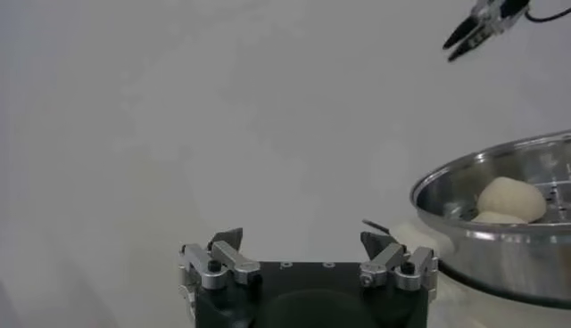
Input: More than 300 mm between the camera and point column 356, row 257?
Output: yes
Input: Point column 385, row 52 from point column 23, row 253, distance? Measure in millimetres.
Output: Straight line: 865 mm.
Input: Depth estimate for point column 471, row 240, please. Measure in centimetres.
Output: Point column 471, row 240 sits about 27.5 cm away.
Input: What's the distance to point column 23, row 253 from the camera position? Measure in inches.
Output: Approximately 23.4 in.
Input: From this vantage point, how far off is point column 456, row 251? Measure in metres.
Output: Approximately 0.298 m.
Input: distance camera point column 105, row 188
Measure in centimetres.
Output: The camera is 59.7 cm from point column 105, row 188.
